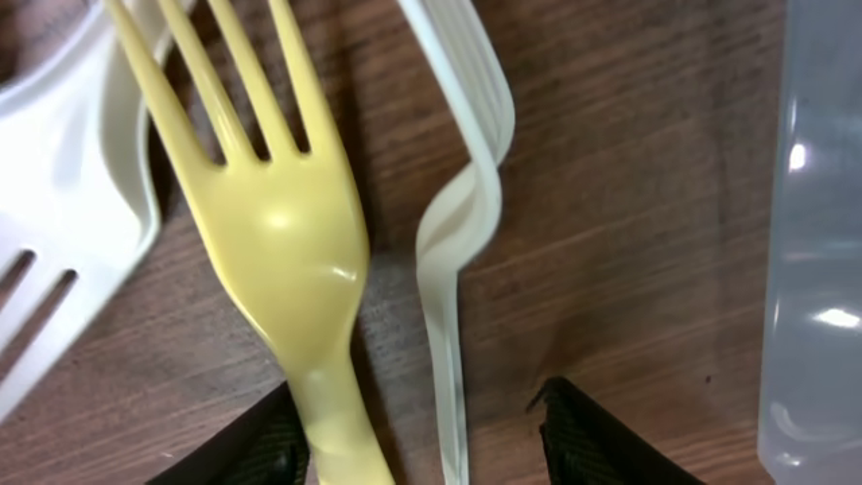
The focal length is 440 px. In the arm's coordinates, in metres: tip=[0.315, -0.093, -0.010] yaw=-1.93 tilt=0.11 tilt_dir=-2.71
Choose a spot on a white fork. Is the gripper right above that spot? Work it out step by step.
White fork: at (462, 213)
Where the gripper would land: (423, 380)
Offset right in the picture ≈ 0.006 m
Offset up in the picture ≈ 0.045 m
Picture right, in the arm's axes = (cos(yaw), sin(yaw)) = (cos(-1.93), sin(-1.93)) = (-0.352, -0.936)
Picture up, in the arm's axes = (-sin(yaw), cos(yaw)) = (0.936, -0.352)
Move = offset right × picture right + offset up × picture up = 0.006 × (-0.352, -0.936) + 0.045 × (0.936, -0.352) = (0.040, -0.021) m
New position = tip + move = (0.315, -0.093) + (0.040, -0.021) = (0.355, -0.114) m
Distance to move = √(0.040² + (-0.021)²) = 0.045 m
Lined up (within 0.02 m)? 0.045 ≥ 0.02, so no
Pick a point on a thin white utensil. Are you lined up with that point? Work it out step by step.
Thin white utensil: at (78, 208)
Where the gripper would land: (423, 380)
Offset right in the picture ≈ -0.057 m
Offset up in the picture ≈ 0.046 m
Picture right, in the arm's axes = (cos(yaw), sin(yaw)) = (cos(-1.93), sin(-1.93)) = (-0.352, -0.936)
Picture up, in the arm's axes = (-sin(yaw), cos(yaw)) = (0.936, -0.352)
Move = offset right × picture right + offset up × picture up = -0.057 × (-0.352, -0.936) + 0.046 × (0.936, -0.352) = (0.063, 0.037) m
New position = tip + move = (0.315, -0.093) + (0.063, 0.037) = (0.378, -0.056) m
Distance to move = √(0.063² + 0.037²) = 0.073 m
Lined up (within 0.02 m)? 0.073 ≥ 0.02, so no
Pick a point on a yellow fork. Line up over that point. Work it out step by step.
Yellow fork: at (276, 209)
Where the gripper would land: (423, 380)
Offset right in the picture ≈ -0.023 m
Offset up in the picture ≈ 0.048 m
Picture right, in the arm's axes = (cos(yaw), sin(yaw)) = (cos(-1.93), sin(-1.93)) = (-0.352, -0.936)
Picture up, in the arm's axes = (-sin(yaw), cos(yaw)) = (0.936, -0.352)
Move = offset right × picture right + offset up × picture up = -0.023 × (-0.352, -0.936) + 0.048 × (0.936, -0.352) = (0.053, 0.005) m
New position = tip + move = (0.315, -0.093) + (0.053, 0.005) = (0.368, -0.088) m
Distance to move = √(0.053² + 0.005²) = 0.053 m
Lined up to begin with (within 0.02 m)? 0.053 ≥ 0.02, so no
